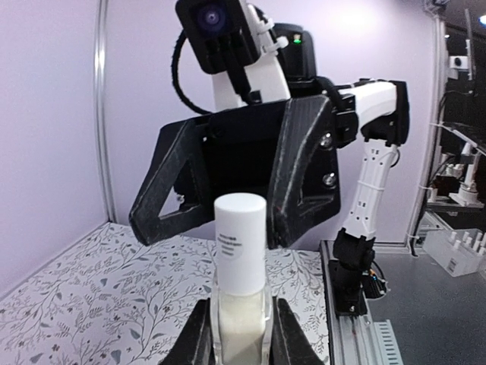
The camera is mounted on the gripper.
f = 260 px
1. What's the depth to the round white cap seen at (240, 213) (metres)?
0.07 m
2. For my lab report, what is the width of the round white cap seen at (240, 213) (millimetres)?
14 mm
